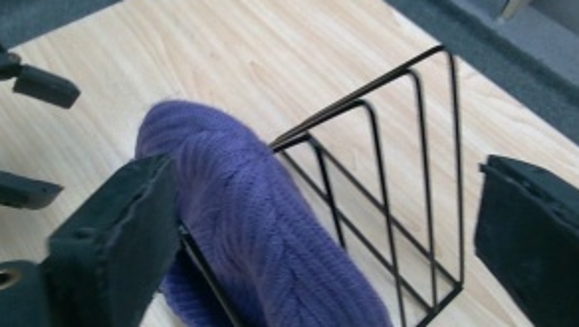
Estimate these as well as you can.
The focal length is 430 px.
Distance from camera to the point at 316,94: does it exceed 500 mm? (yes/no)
no
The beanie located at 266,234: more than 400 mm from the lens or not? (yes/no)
no
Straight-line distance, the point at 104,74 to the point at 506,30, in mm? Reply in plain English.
Between the point at 104,74 and the point at 506,30, the distance is 1298 mm.
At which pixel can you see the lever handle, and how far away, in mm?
I'd need a view that shows the lever handle, and this one doesn't.
